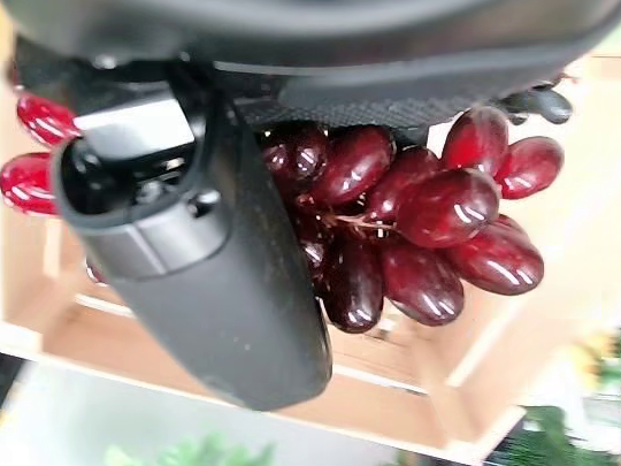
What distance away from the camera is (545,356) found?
27.0 cm

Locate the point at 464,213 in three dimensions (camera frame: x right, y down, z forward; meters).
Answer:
(0.035, -0.005, 0.080)

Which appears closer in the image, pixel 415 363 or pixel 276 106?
pixel 276 106

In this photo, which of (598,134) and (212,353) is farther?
(598,134)

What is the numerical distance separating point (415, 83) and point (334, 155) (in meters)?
0.04

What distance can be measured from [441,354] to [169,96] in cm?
37.0

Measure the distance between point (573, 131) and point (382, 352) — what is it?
0.800 feet

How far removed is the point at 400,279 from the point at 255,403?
48 millimetres

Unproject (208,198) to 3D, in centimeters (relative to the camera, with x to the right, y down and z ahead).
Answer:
(-1.5, -0.5, 5.0)

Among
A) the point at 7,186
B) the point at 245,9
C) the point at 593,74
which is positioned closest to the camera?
the point at 245,9

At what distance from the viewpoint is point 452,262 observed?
9.4 centimetres

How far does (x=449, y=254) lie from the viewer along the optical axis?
0.09 metres

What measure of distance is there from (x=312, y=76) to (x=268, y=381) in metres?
0.06

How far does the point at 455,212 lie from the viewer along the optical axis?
81 millimetres

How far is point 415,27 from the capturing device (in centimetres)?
4.6

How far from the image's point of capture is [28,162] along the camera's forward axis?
9.5 cm

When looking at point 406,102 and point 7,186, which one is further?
point 7,186

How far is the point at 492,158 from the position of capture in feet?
0.32

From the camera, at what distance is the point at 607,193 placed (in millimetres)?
248

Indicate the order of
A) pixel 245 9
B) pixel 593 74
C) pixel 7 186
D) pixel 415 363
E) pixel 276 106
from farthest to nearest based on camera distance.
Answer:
1. pixel 415 363
2. pixel 593 74
3. pixel 7 186
4. pixel 276 106
5. pixel 245 9

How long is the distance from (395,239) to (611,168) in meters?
0.25

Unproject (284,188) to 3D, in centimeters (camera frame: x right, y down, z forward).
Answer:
(-0.7, -1.2, 9.4)

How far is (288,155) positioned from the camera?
0.09 meters
